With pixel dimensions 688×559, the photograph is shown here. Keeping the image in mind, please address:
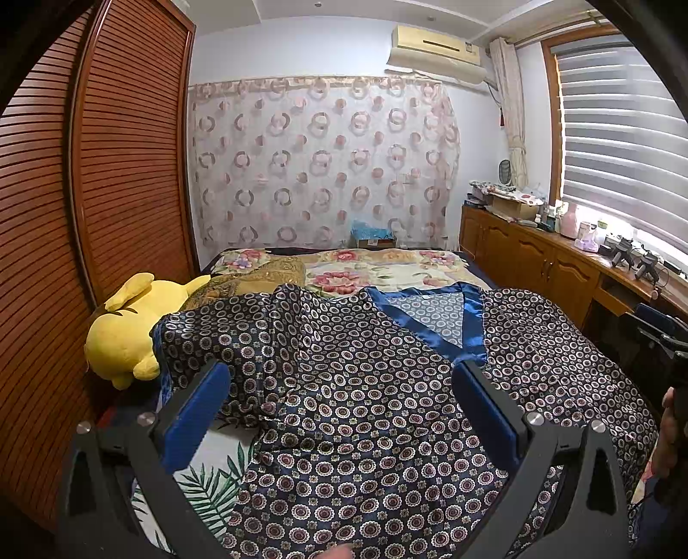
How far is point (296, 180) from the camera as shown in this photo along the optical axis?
1928mm

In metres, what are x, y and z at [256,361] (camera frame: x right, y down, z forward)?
(-0.089, 0.080, 0.260)

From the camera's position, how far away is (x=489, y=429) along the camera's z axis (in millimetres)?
70

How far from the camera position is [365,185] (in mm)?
2006

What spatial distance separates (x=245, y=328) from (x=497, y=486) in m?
0.313

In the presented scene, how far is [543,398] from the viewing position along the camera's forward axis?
235 mm

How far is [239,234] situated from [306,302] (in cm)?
187.9

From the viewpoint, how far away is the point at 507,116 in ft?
5.068

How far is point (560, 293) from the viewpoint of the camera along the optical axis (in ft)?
3.622

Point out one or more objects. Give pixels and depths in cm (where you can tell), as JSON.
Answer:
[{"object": "yellow plush toy", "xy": [125, 326], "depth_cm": 45.6}, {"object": "slatted wardrobe", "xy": [107, 171]}]

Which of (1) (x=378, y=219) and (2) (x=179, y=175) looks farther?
(1) (x=378, y=219)

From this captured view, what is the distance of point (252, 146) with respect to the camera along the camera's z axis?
69.48 inches

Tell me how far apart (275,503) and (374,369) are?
200mm

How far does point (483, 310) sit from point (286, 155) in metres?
1.884

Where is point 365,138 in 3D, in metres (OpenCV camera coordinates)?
(0.188, -1.157, 1.843)

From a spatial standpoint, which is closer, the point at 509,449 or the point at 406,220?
the point at 509,449

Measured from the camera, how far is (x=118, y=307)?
0.503 metres

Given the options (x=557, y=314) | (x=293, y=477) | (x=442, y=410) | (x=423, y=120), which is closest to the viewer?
(x=293, y=477)
